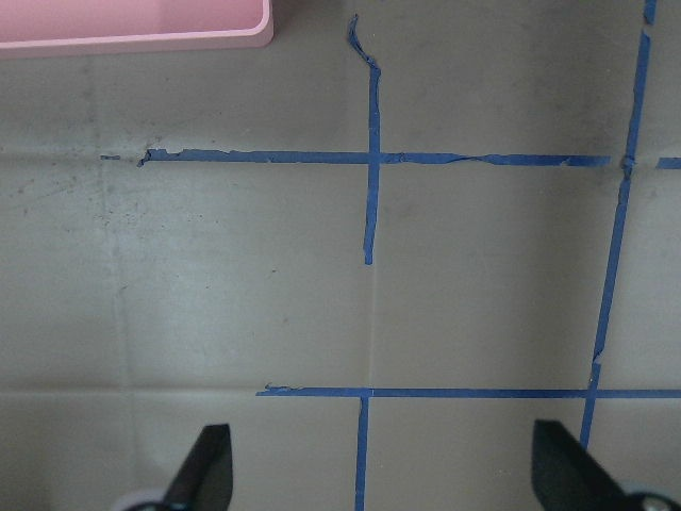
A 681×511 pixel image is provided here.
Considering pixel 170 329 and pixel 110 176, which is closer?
pixel 110 176

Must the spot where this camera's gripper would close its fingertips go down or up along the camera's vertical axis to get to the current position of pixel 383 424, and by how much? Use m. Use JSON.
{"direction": "down", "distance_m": 0.122}

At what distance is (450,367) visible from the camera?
51.1 centimetres

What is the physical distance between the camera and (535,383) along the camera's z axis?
0.52 m

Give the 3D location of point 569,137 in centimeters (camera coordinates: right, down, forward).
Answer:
(20.9, -10.9, 45.6)

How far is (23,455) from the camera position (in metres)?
0.53

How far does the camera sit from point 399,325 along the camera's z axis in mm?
499

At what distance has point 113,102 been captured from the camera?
0.44 m

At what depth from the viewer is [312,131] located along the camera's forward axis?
0.45 m

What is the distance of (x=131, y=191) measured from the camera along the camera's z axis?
1.518 feet

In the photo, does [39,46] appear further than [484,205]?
No

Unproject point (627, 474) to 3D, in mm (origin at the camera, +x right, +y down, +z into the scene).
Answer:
(316, 243, 546)

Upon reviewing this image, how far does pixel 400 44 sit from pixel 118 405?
453 millimetres

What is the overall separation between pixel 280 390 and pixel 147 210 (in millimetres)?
224

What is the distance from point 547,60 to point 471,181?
12.3 cm

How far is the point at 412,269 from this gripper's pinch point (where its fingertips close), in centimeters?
33.3

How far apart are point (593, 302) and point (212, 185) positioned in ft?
1.28

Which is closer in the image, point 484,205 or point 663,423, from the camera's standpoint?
point 484,205

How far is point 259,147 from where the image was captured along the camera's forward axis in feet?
1.49

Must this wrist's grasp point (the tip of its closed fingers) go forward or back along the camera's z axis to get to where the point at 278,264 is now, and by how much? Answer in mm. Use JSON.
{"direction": "forward", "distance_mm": 322}

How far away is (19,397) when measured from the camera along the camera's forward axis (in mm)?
513

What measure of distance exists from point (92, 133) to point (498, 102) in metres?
0.37

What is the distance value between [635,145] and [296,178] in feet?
1.04

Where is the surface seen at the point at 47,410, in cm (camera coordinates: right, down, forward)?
(-31.0, 16.3, 51.7)

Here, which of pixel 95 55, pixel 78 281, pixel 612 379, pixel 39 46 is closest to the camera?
pixel 39 46

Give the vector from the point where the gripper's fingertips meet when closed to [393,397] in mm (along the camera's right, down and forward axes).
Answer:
(41, 91, 359)

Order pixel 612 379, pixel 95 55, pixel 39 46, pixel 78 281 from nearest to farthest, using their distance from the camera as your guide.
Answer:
pixel 39 46
pixel 95 55
pixel 78 281
pixel 612 379
